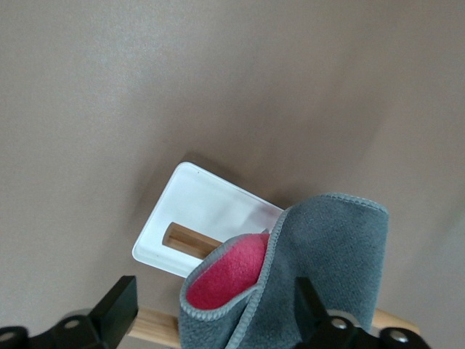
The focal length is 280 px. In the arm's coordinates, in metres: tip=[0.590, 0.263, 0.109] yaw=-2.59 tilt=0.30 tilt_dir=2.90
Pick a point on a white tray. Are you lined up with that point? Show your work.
White tray: pixel (197, 200)
Going straight down, the gripper lands at: (217, 284)
Offset right in the picture ≈ 0.000 m
Offset up in the picture ≈ 0.011 m
Picture right, in the arm's axes = (cos(yaw), sin(yaw)) = (cos(-2.59), sin(-2.59)) = (-0.852, -0.524)
Picture up, in the arm's axes = (-sin(yaw), cos(yaw)) = (0.524, -0.852)
Move = offset right · picture right + offset up · picture up = 0.000 · (-0.852, -0.524) + 0.011 · (0.524, -0.852) = (0.006, -0.009) m
Target = tip + move = (0.590, 0.263) + (0.006, -0.009) = (0.596, 0.254) m
Length of the move = √(0.006² + (-0.009)²) = 0.011 m
Lined up (within 0.02 m)? 0.011 < 0.02, so yes
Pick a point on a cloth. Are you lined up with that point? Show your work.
Cloth: pixel (328, 239)
Going straight down, the gripper lands at: (217, 284)
Offset right in the picture ≈ 0.071 m
Offset up in the picture ≈ 0.018 m
Picture right, in the arm's axes = (cos(yaw), sin(yaw)) = (cos(-2.59), sin(-2.59)) = (-0.852, -0.524)
Picture up, in the arm's axes = (-sin(yaw), cos(yaw)) = (0.524, -0.852)
Move = offset right · picture right + offset up · picture up = 0.071 · (-0.852, -0.524) + 0.018 · (0.524, -0.852) = (-0.051, -0.053) m
Target = tip + move = (0.590, 0.263) + (-0.051, -0.053) = (0.539, 0.210) m
Length of the move = √((-0.051)² + (-0.053)²) = 0.074 m
Lined up (within 0.02 m)? 0.074 ≥ 0.02, so no
